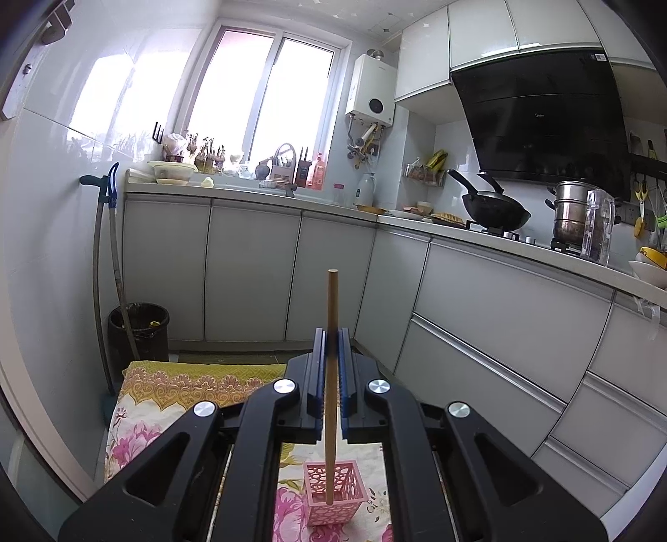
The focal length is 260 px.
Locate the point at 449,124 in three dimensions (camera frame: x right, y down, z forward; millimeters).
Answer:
(820, -1049, 1475)

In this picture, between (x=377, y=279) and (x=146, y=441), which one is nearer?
(x=146, y=441)

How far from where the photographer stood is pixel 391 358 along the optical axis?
3.720 ft

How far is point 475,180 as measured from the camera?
1327 millimetres

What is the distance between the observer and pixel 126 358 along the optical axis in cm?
66.3

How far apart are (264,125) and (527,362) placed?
6.344 feet

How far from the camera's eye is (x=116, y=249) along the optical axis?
498 millimetres

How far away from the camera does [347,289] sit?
1.33 meters

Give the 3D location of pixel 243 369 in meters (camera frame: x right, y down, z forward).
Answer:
(-0.231, 0.248, 0.600)

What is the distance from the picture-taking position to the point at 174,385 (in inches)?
18.17

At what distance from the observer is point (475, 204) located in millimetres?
933

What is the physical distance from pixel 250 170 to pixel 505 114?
1546 mm

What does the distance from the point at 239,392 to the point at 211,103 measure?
1778 mm

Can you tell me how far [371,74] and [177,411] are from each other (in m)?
2.06

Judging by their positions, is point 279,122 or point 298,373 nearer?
point 298,373

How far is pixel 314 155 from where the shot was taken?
5.602ft

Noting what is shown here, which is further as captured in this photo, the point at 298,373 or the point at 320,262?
the point at 320,262
